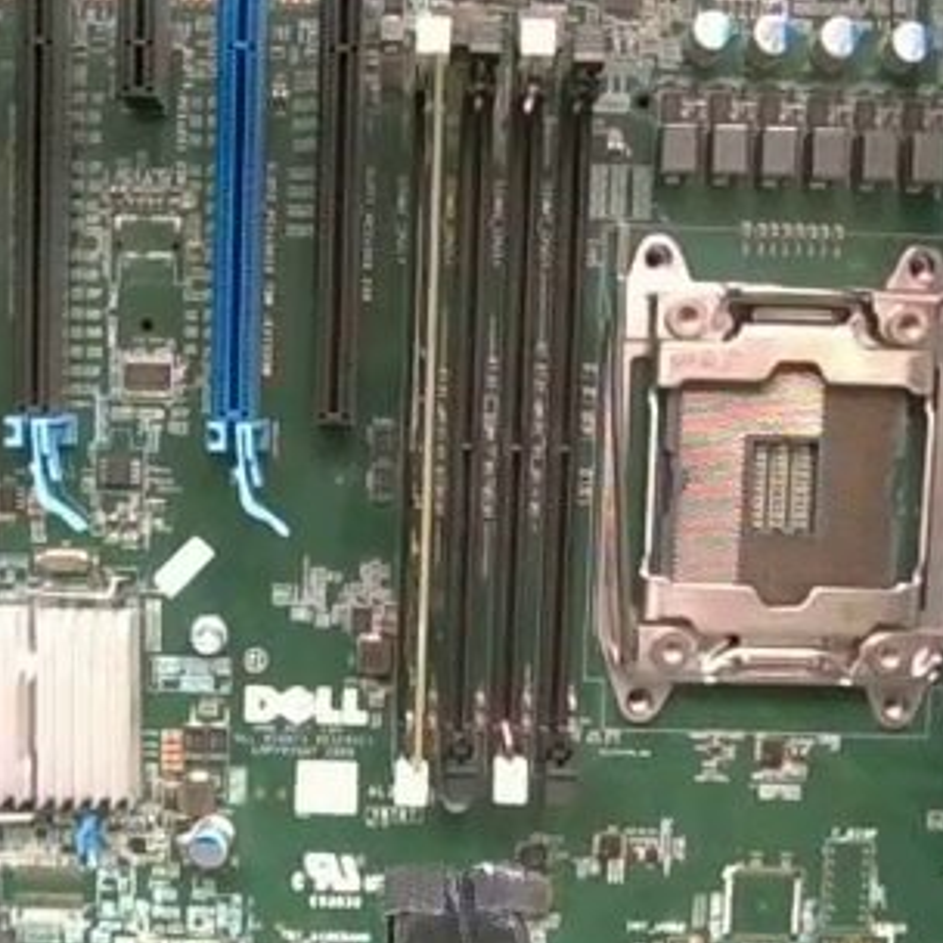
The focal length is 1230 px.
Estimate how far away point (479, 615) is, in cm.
25.9
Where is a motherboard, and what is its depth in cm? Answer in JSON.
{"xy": [469, 432], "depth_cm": 25.8}
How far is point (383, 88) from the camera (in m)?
0.254
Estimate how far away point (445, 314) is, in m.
0.256
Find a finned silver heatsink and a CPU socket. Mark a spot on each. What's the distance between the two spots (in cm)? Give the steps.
Finned silver heatsink: at (29, 687), depth ≈ 25.7 cm
CPU socket: at (780, 426), depth ≈ 25.7 cm
Gap in the image plane ≈ 16.7 cm
Depth gap = 25.7 − 25.7 = 0.0 cm
Total distance = √(gap in the image plane² + depth gap²) = √(16.7² + 0.0²) = 16.7 cm
